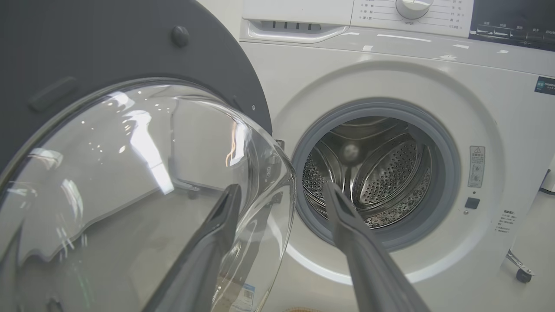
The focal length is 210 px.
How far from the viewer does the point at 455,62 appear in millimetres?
316

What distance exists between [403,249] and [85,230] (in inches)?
20.14

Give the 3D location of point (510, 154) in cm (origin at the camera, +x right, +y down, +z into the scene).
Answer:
(39.2, 0.5, 33.1)

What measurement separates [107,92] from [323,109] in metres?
0.33

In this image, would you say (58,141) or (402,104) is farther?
(402,104)

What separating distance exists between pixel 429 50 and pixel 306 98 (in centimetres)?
20.6

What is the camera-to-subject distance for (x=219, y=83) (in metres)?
0.21

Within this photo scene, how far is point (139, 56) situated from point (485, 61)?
0.45 meters

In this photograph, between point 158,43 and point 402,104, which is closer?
point 158,43

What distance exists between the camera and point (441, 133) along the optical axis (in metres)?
0.36

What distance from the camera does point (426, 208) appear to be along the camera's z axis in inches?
16.33

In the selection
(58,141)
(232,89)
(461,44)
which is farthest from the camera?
(461,44)

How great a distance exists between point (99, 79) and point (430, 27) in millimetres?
418

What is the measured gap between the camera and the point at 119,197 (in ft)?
0.40

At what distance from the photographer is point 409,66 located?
0.33 metres

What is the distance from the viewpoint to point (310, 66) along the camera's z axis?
0.36 m

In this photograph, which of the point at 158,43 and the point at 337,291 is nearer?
the point at 158,43

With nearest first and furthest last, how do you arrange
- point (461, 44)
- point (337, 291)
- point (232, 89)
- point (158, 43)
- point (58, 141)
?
point (58, 141), point (158, 43), point (232, 89), point (461, 44), point (337, 291)

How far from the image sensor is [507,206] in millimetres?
350

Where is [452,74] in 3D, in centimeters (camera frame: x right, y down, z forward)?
(27.9, -12.2, 32.3)

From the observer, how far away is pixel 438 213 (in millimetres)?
393

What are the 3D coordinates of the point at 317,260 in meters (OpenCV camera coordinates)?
(0.094, 0.244, 0.470)

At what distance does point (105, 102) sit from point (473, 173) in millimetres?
517
